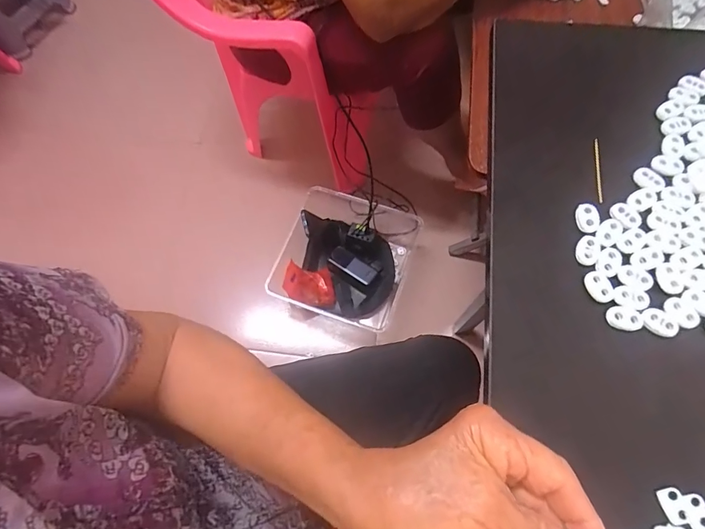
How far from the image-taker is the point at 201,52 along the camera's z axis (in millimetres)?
943

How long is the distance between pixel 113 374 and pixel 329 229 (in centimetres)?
86.1

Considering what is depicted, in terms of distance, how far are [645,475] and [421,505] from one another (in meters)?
0.161

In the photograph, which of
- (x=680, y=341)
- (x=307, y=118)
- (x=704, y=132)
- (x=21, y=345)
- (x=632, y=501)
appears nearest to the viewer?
(x=21, y=345)

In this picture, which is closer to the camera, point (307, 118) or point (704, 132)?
point (704, 132)

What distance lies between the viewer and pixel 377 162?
3.461 feet

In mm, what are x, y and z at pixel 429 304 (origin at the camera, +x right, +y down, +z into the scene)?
(219, 115, 1178)

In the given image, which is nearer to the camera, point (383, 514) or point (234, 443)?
point (383, 514)

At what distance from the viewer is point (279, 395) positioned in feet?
0.891

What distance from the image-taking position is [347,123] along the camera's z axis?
0.940 m

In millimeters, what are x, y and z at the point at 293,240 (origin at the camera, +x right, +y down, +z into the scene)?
(-146, -61, 1031)

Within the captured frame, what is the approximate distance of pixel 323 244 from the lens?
1070mm

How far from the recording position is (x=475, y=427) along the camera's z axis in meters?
0.205

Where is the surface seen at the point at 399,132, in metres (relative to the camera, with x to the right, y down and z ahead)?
(0.105, -0.292, 0.918)

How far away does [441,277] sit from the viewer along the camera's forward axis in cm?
115.0

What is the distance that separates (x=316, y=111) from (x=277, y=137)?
0.256 metres

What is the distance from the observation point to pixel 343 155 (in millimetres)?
1082

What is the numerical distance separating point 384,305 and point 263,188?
0.703 m

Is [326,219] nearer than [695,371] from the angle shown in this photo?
No

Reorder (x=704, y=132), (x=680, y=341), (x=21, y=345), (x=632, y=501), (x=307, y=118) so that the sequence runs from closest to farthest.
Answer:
(x=21, y=345) < (x=632, y=501) < (x=680, y=341) < (x=704, y=132) < (x=307, y=118)

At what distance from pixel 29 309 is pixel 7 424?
59 millimetres

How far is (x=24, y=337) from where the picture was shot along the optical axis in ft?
0.675

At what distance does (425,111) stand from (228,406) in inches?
29.48
